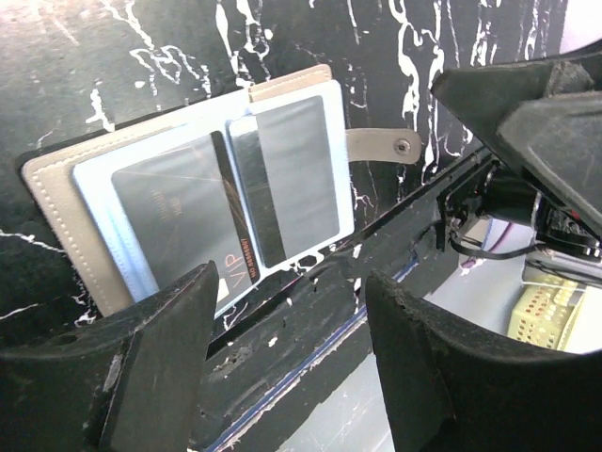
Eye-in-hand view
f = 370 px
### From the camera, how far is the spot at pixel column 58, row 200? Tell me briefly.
Around 134 mm.

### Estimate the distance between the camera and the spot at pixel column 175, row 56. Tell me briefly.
155 mm from the camera.

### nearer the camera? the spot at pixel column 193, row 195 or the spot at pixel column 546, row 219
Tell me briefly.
That would be the spot at pixel column 193, row 195.

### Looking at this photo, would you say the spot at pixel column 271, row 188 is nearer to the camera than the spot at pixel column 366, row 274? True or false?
True.

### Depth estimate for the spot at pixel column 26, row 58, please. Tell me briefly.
It's about 122 mm away.

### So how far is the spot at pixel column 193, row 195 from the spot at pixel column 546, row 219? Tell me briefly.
Roughly 350 mm in a straight line.

